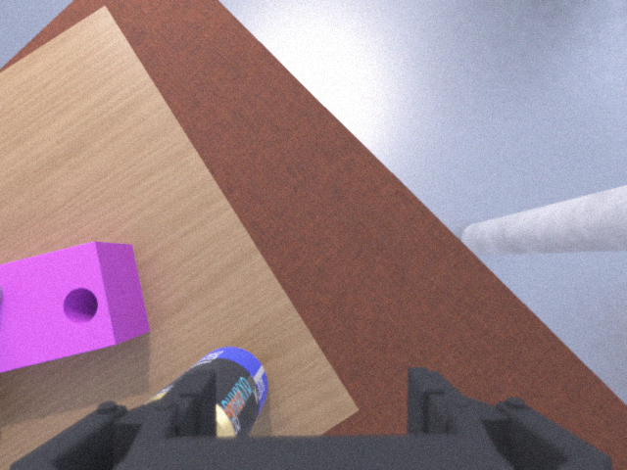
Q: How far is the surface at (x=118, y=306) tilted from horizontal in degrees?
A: 90
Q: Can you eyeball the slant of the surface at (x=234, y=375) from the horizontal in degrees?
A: 90
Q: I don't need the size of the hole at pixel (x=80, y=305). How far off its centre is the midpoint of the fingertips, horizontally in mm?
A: 184
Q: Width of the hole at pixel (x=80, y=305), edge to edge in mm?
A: 27
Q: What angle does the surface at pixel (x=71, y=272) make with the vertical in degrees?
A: 90
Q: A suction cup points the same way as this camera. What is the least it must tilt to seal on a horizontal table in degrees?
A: 4
